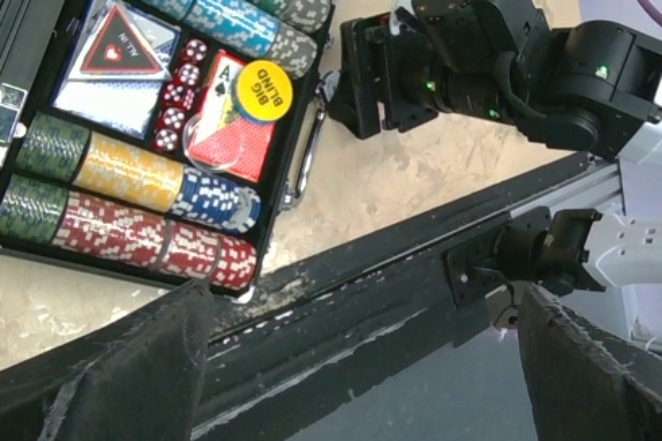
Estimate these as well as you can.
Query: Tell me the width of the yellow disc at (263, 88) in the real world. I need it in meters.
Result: 0.049 meters
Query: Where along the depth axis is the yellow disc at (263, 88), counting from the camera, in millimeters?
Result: 479 millimeters
